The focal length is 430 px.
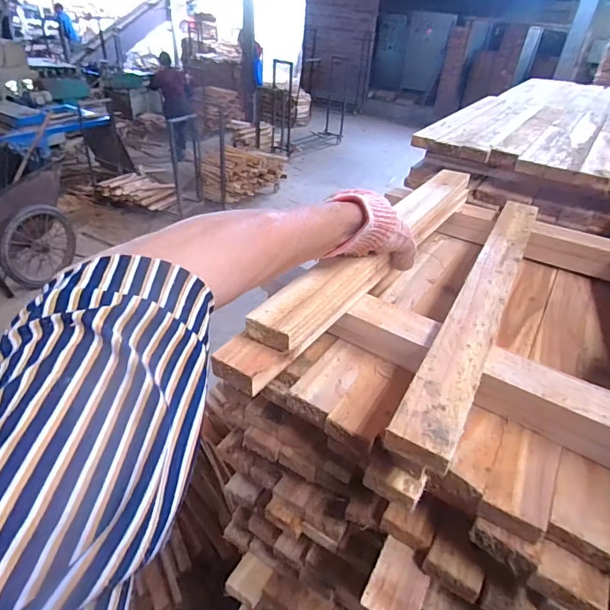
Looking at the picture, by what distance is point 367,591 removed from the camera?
0.334 m

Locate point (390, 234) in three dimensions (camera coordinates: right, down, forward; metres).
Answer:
(0.079, -0.065, 0.394)

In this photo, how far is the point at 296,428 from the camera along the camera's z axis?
1.397 feet

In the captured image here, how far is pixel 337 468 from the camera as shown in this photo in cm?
40.6

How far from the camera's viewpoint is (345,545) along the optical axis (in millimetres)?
435

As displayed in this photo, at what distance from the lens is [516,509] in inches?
11.69

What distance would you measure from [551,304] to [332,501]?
0.349 metres

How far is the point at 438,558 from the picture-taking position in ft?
1.112

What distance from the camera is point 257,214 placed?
29.1 cm

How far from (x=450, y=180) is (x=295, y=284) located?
14.99 inches

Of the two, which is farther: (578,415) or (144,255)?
(578,415)

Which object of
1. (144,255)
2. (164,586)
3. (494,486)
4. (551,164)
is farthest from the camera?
(164,586)

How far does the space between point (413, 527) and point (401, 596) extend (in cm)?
5.0

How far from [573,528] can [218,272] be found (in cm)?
28.7

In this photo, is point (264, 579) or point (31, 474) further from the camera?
point (264, 579)

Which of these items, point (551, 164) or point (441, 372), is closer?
point (441, 372)

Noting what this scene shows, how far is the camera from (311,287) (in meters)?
0.364

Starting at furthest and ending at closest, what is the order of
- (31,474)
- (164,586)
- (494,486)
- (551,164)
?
(164,586)
(551,164)
(494,486)
(31,474)

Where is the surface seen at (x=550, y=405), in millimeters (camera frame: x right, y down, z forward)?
(189, 78, 331)

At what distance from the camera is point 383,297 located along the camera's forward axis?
506 millimetres

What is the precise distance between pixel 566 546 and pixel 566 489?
0.038m

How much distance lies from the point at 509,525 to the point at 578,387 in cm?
12.5

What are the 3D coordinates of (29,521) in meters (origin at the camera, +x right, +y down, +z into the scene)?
(-0.081, 0.064, 0.127)
